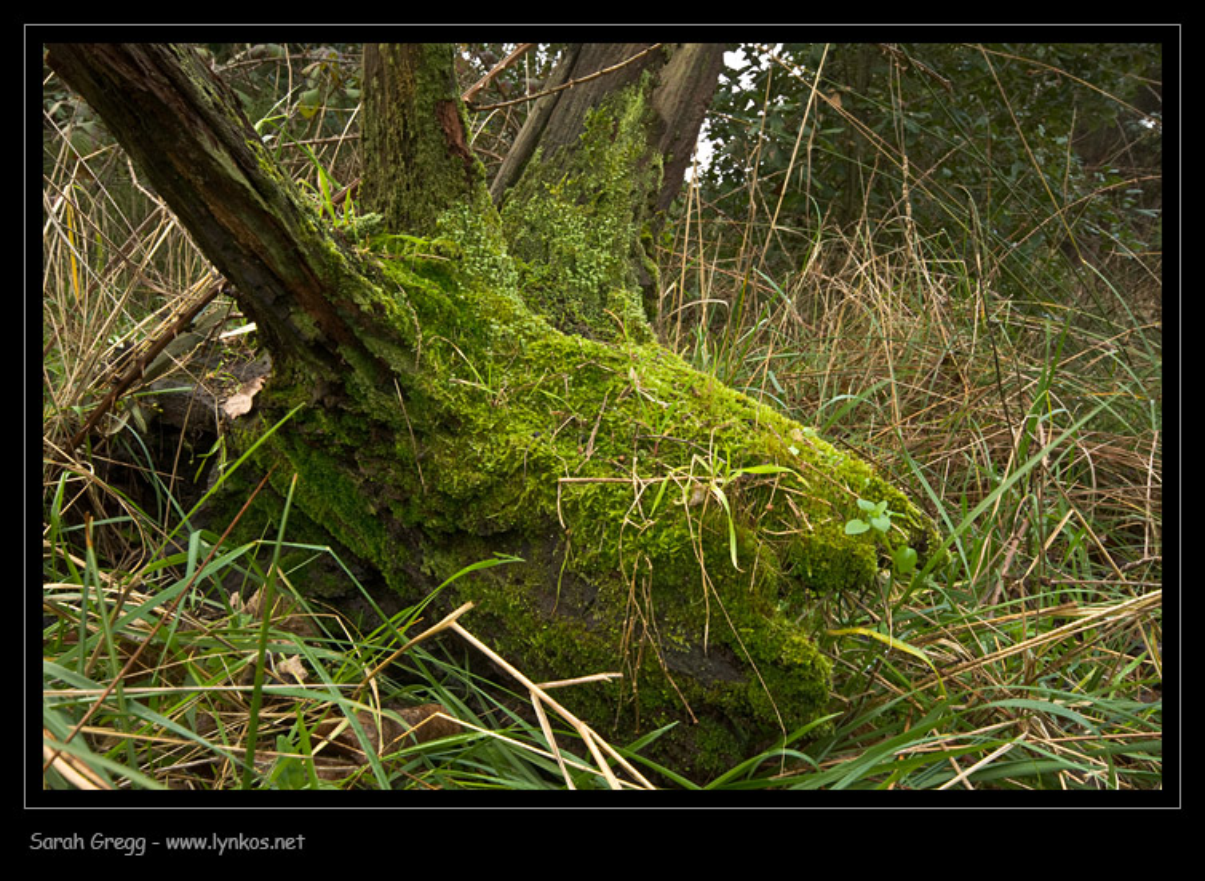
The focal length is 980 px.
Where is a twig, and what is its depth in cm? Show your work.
Location: (564, 85)
Endpoints: (470, 109), (662, 43)
Size in the image = √((662 − 470)² + (109 − 43)²) = 203 px
True size ≈ 23.3 cm
Depth = focal length × true size ÷ size in the image = 980 × 23.3 ÷ 203 = 112.5 cm
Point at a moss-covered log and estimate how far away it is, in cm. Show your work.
Location: (524, 411)
Endpoints: (64, 47), (825, 693)
Size in the image = √((825 − 64)² + (693 − 47)²) = 998 px
True size ≈ 92.7 cm
Depth = focal length × true size ÷ size in the image = 980 × 92.7 ÷ 998 = 91.0 cm
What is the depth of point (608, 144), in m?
1.231
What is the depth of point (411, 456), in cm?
94.1
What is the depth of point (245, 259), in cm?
88.1
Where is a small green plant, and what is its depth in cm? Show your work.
Location: (882, 528)
Endpoints: (859, 499), (911, 573)
Size in the image = √((911 − 859)² + (573 − 499)²) = 90 px
True size ≈ 7.8 cm
Depth = focal length × true size ÷ size in the image = 980 × 7.8 ÷ 90 = 84.9 cm
